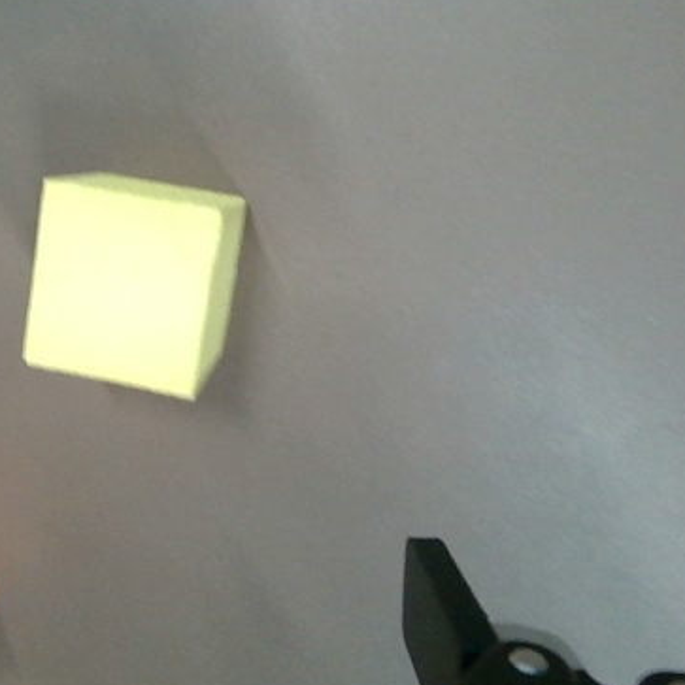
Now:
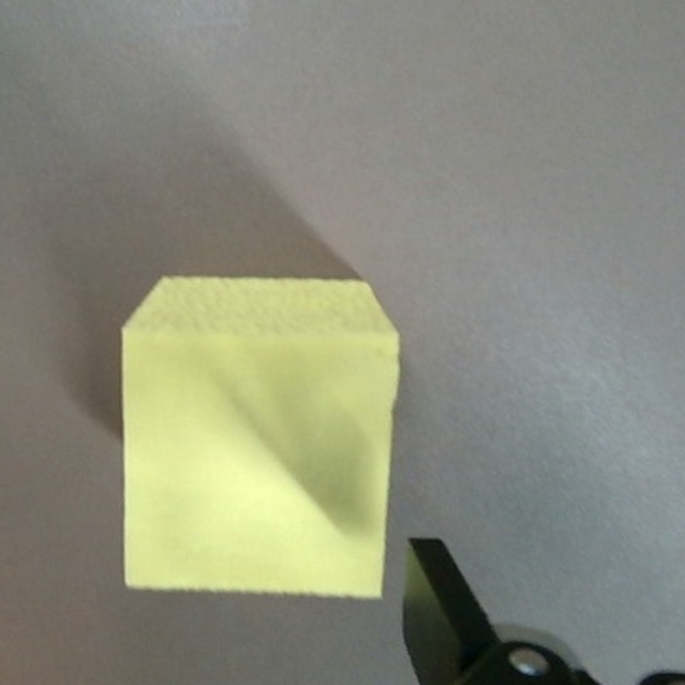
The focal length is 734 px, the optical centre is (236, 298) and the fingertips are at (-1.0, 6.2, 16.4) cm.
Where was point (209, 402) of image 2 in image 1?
[97, 238]
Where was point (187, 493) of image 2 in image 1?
[76, 302]
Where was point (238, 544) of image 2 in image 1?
[104, 342]
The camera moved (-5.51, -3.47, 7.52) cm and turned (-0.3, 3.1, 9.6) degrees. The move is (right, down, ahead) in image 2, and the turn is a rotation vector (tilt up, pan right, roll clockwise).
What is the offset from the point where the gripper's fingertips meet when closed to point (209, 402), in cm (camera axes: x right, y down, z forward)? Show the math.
In image 1: (97, 238)
Lens distortion: small
Without the rotation = (97, 238) rotated by (0.3, -3.1, -9.6) degrees = (47, 261)
Shift in x = 47 - 209 = -162 px
Pixels from centre = 47 - 236 = -189 px
Depth = (focal length · move right - pixels from centre · move ahead) / shift = (734 · (-5.51) - (-189) · 7.52) / (-162) = (-4044.34 - (-1421.28)) / (-162) = -2623.06 / (-162) = 16.2 cm
Right of the camera = (x - centre x) · depth / focal length = (209 - 236) · 16.2 / 734 = -0.6 cm
Down from the camera = (y - centre y) · depth / focal length = (402 - 298) · 16.2 / 734 = 2.3 cm
From the fingertips = (right, down, depth) - fingertips = (-0.6, 2.3, 16.2) - (-1.0, 6.2, 16.4) = (0.4, -3.9, -0.2) cm
Would closing now pinch that exact spot? no
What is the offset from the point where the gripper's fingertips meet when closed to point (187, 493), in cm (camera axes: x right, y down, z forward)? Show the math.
In image 1: (76, 302)
Lens distortion: small
Without the rotation = (76, 302) rotated by (0.3, -3.1, -9.6) degrees = (37, 329)
Shift in y = 329 - 493 = -164 px
Pixels from centre = 329 - 298 = 31 px
Depth = (focal length · move down - pixels from centre · move ahead) / shift = (734 · (-3.47) - 31 · 7.52) / (-164) = (-2546.98 - 233.12) / (-164) = -2780.1 / (-164) = 17.0 cm
Right of the camera = (x - centre x) · depth / focal length = (187 - 236) · 17.0 / 734 = -1.1 cm
Down from the camera = (y - centre y) · depth / focal length = (493 - 298) · 17.0 / 734 = 4.5 cm
From the fingertips = (right, down, depth) - fingertips = (-1.1, 4.5, 17.0) - (-1.0, 6.2, 16.4) = (-0.1, -1.7, 0.6) cm
Would closing now pinch that exact spot? maybe
